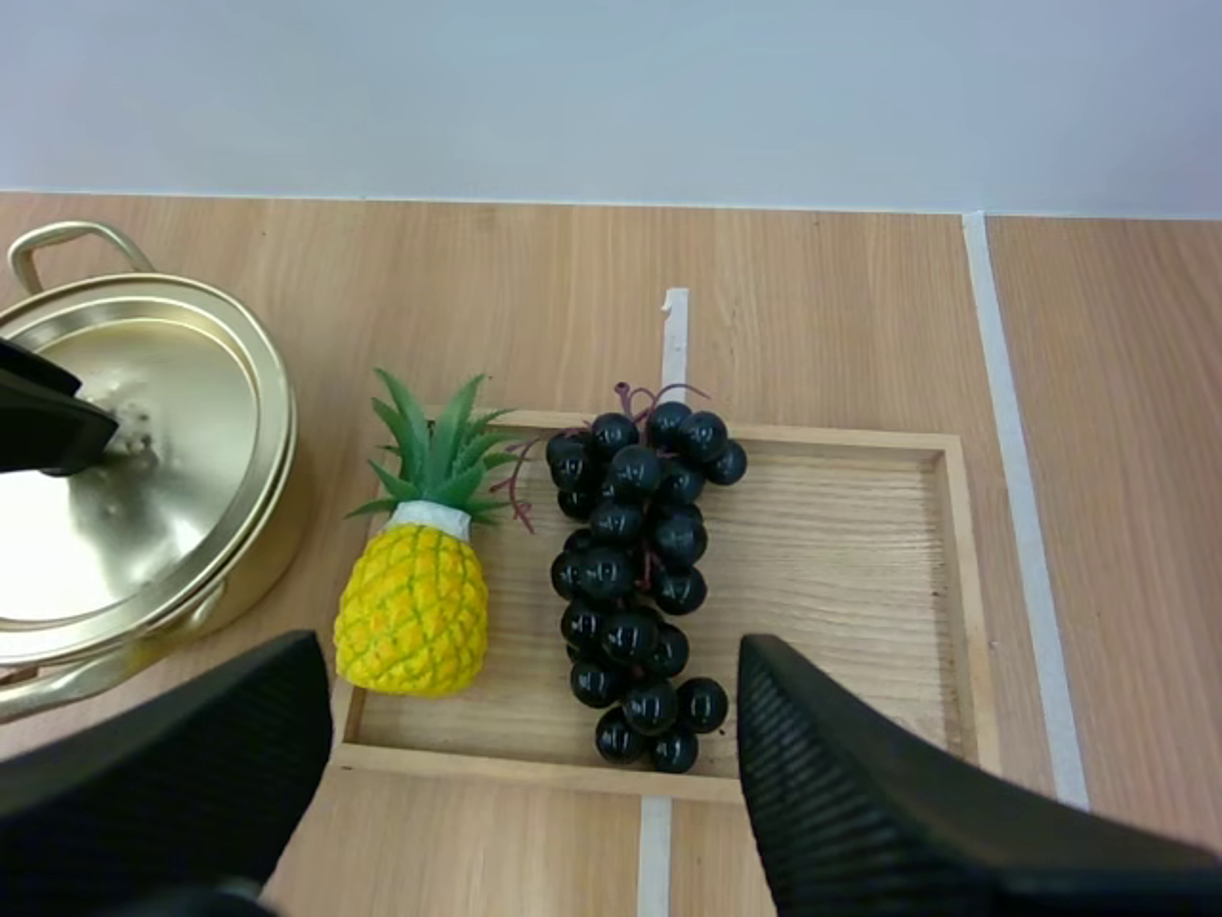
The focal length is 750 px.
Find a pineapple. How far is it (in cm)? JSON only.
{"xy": [413, 606], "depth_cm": 26.8}
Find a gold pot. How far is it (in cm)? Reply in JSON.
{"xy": [134, 554], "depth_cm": 27.4}
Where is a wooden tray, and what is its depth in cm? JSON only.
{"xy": [842, 549], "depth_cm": 32.9}
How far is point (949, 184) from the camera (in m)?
0.40
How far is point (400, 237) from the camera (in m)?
0.42
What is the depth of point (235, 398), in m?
0.30
